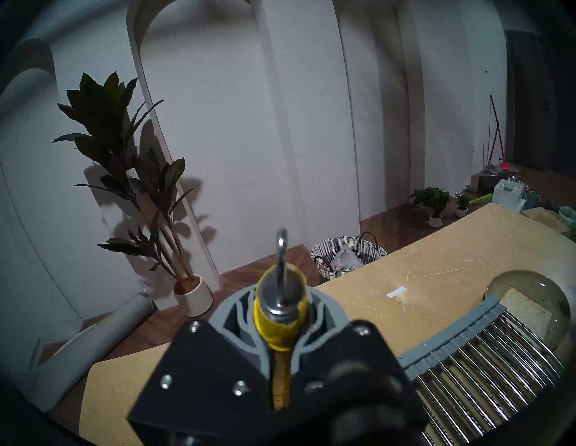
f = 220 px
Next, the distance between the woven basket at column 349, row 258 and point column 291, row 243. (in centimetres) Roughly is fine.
76 centimetres
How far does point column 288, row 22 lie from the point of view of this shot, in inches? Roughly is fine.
46 inches
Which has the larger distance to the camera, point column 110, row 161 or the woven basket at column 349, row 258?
The woven basket at column 349, row 258
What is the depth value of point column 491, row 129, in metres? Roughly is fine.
2.45 metres
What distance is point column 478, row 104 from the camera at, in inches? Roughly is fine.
88 inches
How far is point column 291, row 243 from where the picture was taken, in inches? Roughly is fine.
78 inches
